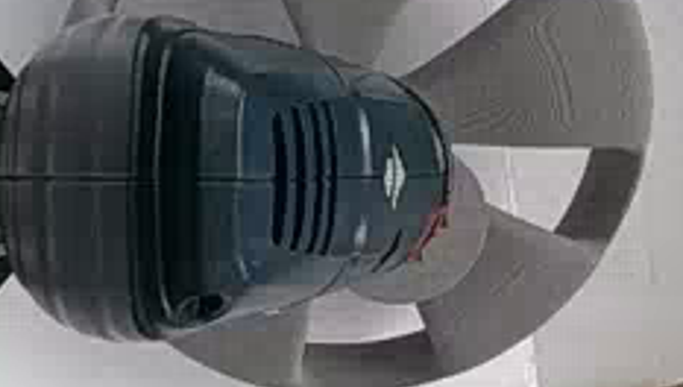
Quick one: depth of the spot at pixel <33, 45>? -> 316 mm.
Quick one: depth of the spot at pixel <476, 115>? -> 303 mm.
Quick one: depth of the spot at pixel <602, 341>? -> 1241 mm.
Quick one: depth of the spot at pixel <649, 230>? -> 1177 mm.
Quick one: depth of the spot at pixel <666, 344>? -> 1284 mm.
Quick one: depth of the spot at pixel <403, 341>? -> 370 mm.
